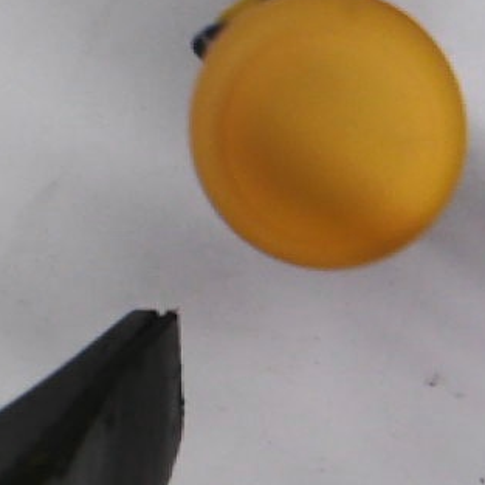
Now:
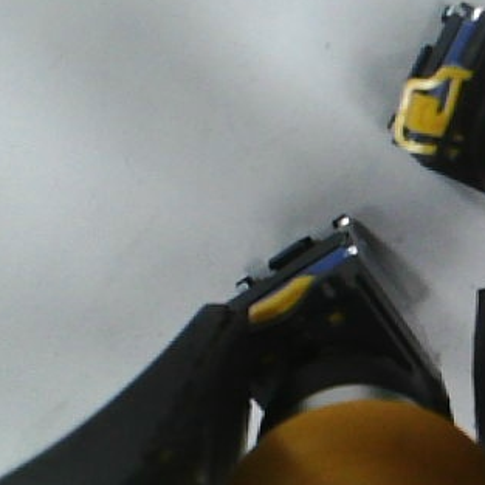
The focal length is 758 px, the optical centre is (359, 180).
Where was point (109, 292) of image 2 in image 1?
[93, 62]
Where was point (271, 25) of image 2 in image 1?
out of view
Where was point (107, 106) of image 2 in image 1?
out of view
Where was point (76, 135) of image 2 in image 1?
out of view
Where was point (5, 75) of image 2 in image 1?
out of view
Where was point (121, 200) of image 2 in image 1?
out of view
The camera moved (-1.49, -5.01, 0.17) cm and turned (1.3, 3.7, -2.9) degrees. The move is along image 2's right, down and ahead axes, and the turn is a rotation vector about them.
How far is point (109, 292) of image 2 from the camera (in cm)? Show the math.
In image 1: (93, 62)
Lens distortion: small
With the camera's turn undone = (93, 62) rotated by (-1.3, -3.7, 2.9) degrees = (44, 62)
Shift in y = 62 - 292 = -230 px
Pixels from centre = 62 - 180 = -118 px
Depth = (focal length * move down - pixels from centre * move ahead) / shift = (758 * (-5.01) - (-118) * 0.17) / (-230) = (-3797.58 - (-20.06)) / (-230) = -3777.52 / (-230) = 16.4 cm
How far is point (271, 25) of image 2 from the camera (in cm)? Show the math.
In image 1: out of view, so can't triangulate
Depth: about 15.7 cm
